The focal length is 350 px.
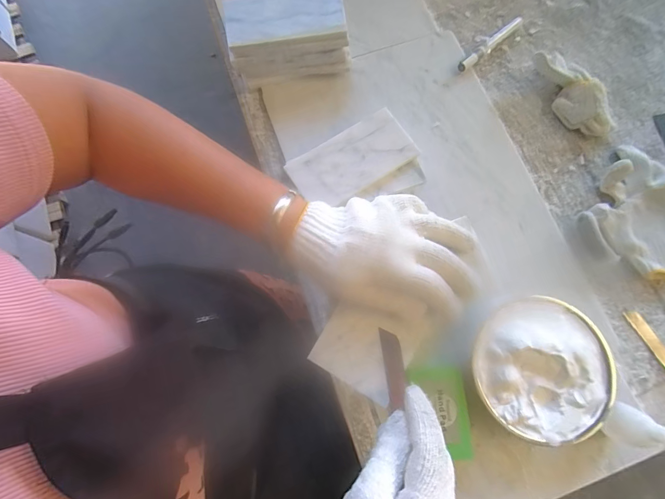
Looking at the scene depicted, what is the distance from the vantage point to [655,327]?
0.426 m

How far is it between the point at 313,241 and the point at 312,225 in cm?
1.4

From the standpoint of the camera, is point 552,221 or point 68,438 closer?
point 68,438

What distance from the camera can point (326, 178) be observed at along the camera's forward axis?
0.417 metres

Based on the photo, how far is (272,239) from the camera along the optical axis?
298 millimetres

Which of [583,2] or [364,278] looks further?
[583,2]

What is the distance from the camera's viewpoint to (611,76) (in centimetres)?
51.2

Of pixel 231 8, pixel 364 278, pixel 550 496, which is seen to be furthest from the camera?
pixel 231 8

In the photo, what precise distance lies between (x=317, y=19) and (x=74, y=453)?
50.7 centimetres

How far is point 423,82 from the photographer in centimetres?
49.9

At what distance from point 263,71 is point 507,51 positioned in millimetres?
367

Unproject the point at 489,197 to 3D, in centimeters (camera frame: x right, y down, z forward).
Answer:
(20.8, -6.8, 45.7)

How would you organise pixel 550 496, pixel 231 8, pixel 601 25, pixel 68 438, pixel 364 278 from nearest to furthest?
pixel 68 438
pixel 364 278
pixel 550 496
pixel 231 8
pixel 601 25

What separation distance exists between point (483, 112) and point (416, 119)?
3.74 inches

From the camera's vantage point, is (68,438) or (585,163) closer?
(68,438)

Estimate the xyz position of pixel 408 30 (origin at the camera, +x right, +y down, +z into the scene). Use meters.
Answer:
(0.115, -0.331, 0.523)

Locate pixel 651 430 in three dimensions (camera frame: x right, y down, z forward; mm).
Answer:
(303, 172, 329)

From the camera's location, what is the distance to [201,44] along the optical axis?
1468 millimetres

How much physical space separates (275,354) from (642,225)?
521 millimetres

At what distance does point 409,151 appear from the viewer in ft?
1.404

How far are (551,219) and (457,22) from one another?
1.107 feet

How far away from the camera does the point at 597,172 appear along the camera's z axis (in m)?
0.474

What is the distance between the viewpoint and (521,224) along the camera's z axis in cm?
44.9
